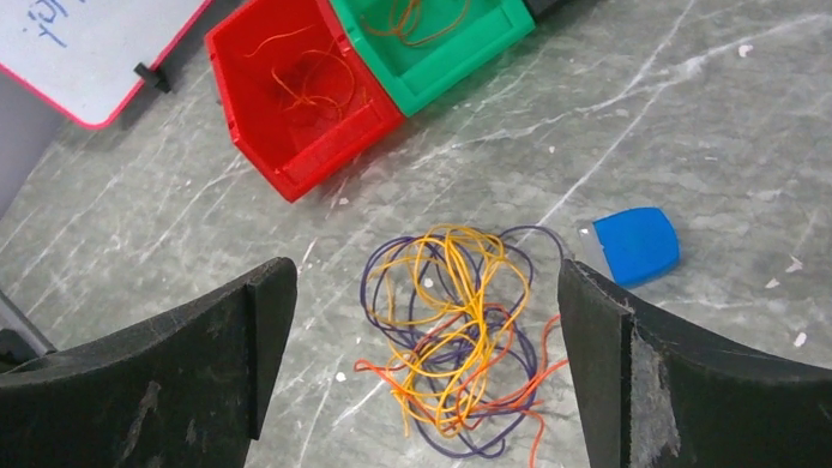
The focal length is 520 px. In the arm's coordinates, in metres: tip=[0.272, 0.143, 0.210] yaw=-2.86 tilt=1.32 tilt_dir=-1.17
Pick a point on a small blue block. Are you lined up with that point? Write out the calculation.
Small blue block: at (635, 233)
Where the gripper would land, going straight down: (570, 361)
Gap right in the picture ≈ 0.050 m
Gap up in the picture ≈ 0.069 m
Picture right, in the arm's axes = (cos(yaw), sin(yaw)) = (cos(-2.86), sin(-2.86)) = (-0.961, -0.278)
Picture up, in the arm's axes = (-sin(yaw), cos(yaw)) = (0.278, -0.961)
Move = gap right × picture right + gap up × picture up = 0.050 × (-0.961, -0.278) + 0.069 × (0.278, -0.961) = (-0.029, -0.080) m
Goal = tip + move = (0.272, 0.143) + (-0.029, -0.080) = (0.243, 0.063) m
Length of the move = √((-0.029)² + (-0.080)²) = 0.085 m
Lined up (within 0.02 m)? 0.085 ≥ 0.02, so no
